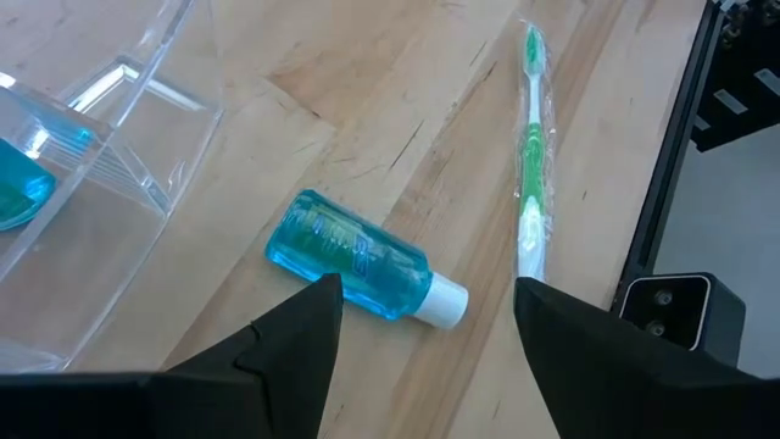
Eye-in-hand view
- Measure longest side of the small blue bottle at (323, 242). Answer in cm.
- 8.8 cm.
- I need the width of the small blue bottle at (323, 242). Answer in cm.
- Around 3.3 cm across.
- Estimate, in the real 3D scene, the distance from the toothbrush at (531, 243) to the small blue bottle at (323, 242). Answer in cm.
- Roughly 11.2 cm in a straight line.
